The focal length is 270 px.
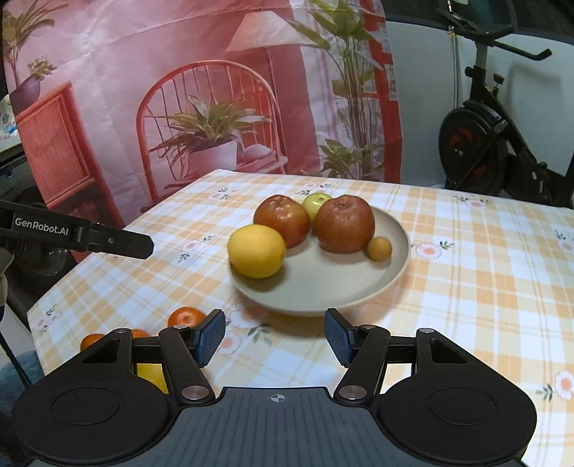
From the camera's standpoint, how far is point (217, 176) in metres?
0.648

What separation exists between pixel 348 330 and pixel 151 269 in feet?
1.075

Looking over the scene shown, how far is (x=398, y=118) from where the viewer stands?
0.854 meters

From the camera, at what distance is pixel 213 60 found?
1.874 ft

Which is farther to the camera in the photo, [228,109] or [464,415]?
[228,109]

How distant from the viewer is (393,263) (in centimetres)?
25.5

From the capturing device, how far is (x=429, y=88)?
1071 millimetres

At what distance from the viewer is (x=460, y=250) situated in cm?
25.7

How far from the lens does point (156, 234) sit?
0.444 m

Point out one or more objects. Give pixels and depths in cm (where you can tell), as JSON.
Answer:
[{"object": "pink printed backdrop", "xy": [179, 90], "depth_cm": 58.2}, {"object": "yellow fruit", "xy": [153, 374]}]

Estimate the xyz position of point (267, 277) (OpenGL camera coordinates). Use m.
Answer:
(-0.008, -0.028, -0.285)

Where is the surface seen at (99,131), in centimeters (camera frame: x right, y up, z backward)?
(-46.1, 31.7, -54.3)

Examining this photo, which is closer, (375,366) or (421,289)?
(375,366)

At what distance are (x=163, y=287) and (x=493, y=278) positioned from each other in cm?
38.5

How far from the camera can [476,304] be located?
19.4 cm

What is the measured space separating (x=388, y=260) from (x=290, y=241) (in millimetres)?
110

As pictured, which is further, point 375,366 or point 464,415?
point 375,366
